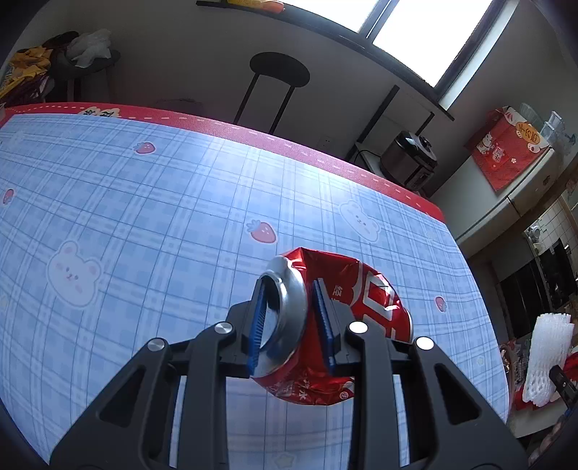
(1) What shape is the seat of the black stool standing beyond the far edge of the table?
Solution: The seat of the stool is round.
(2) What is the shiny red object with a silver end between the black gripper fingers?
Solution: It is a drink can.
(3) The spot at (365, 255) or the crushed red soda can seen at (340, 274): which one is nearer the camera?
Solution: The crushed red soda can seen at (340, 274).
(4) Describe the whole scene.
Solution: Black gripper fingers reach toward a red and silver can lying on a table covered with a light blue checked cloth that has bear and strawberry designs and a red border. Behind the table are a black stool, a dark pot-like appliance and a grey wall with a window. On the right there is a white appliance with a red cloth on top.
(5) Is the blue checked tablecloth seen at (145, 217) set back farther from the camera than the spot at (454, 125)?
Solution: No.
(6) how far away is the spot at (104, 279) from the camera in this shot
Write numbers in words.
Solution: One hundred thirty millimetres.
